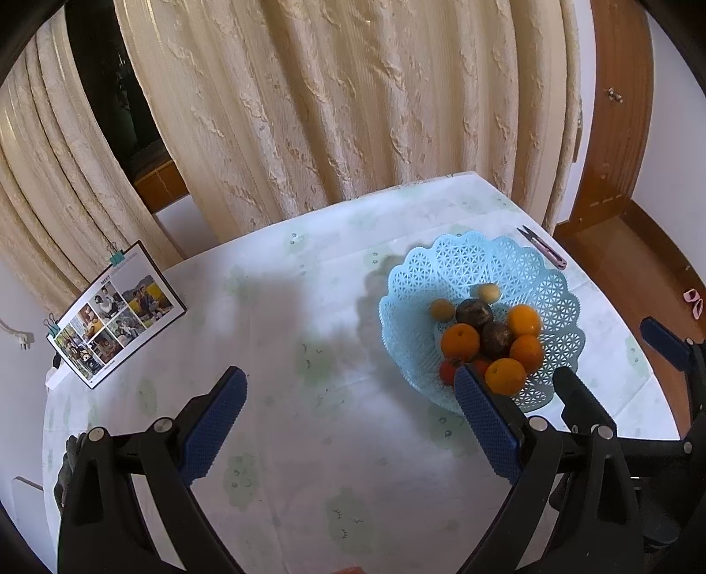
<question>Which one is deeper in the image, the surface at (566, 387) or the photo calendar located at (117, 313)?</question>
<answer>The photo calendar located at (117, 313).</answer>
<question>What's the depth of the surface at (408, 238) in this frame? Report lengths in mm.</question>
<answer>Approximately 392 millimeters.</answer>
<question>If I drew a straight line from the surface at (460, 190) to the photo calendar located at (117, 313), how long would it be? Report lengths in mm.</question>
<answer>Approximately 642 millimeters.</answer>
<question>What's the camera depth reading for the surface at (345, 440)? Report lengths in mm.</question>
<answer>Approximately 235 millimeters.</answer>
